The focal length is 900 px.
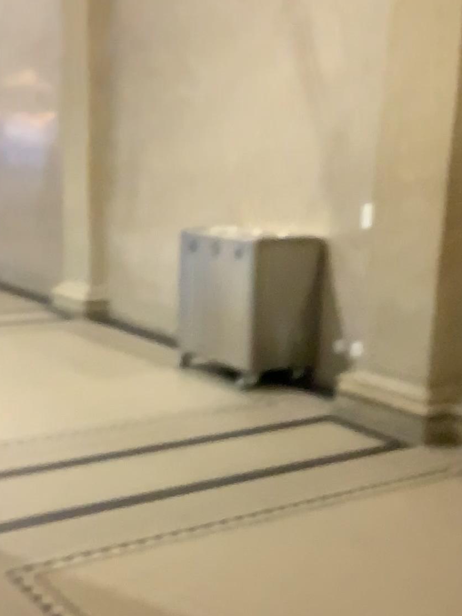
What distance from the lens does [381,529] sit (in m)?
3.68

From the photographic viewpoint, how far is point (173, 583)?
3114 millimetres

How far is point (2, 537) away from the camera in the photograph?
3470mm

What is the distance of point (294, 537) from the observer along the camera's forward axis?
11.7 ft

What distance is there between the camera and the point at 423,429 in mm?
4891

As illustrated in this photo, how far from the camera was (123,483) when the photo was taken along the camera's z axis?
13.5 ft

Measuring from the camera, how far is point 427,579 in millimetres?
3224
